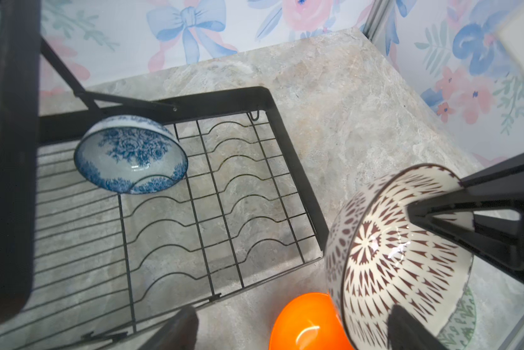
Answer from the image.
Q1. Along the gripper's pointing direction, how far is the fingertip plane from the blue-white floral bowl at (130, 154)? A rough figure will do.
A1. 0.24m

